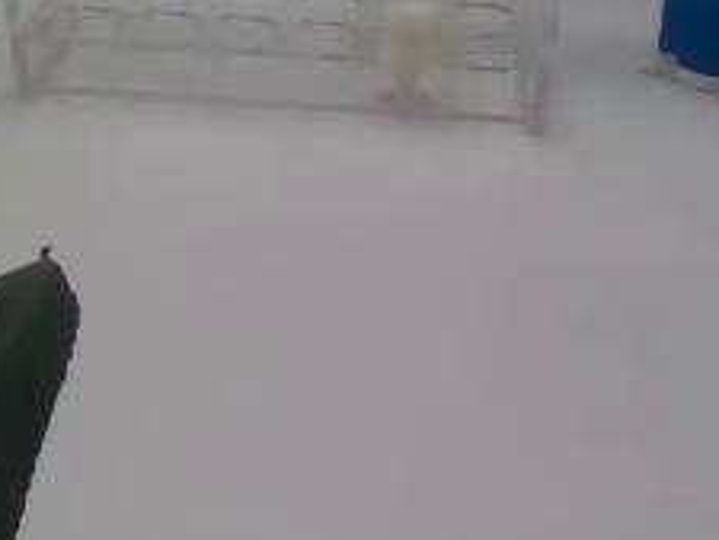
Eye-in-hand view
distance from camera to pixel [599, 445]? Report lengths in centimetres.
31.6 centimetres
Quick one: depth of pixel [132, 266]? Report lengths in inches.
15.0 inches
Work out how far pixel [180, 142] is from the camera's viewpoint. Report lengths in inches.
17.8 inches
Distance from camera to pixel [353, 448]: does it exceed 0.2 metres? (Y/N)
Y
